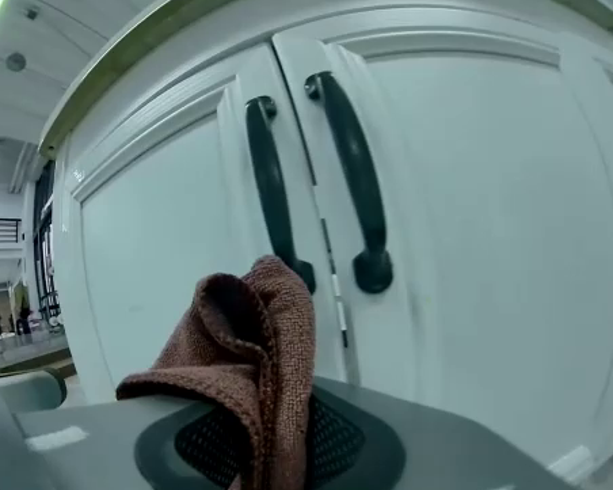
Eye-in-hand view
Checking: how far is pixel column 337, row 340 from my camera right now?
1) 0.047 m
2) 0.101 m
2) 0.101 m
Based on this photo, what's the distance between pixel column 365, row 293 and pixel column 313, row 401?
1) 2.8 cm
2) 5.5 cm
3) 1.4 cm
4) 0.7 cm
2) 5.5 cm
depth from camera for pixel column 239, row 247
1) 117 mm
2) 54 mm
1) 117 mm
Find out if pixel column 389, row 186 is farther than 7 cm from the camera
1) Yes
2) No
1) Yes
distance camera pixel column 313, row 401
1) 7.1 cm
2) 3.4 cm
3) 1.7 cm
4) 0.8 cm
1) 7.1 cm
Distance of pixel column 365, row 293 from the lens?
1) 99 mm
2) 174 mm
1) 99 mm
